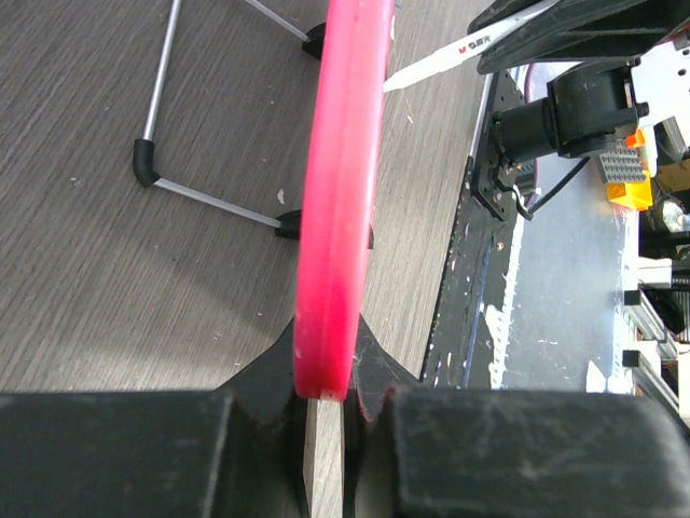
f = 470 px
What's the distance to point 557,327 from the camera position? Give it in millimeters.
Close to 630 mm.
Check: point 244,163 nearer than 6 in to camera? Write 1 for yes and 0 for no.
0
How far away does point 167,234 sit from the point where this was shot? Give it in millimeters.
Roughly 263 mm.
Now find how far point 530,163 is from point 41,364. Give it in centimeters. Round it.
Roughly 58 cm in a straight line.
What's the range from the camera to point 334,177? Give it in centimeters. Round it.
Estimated at 7 cm.
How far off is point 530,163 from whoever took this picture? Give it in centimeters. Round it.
Maybe 61 cm.
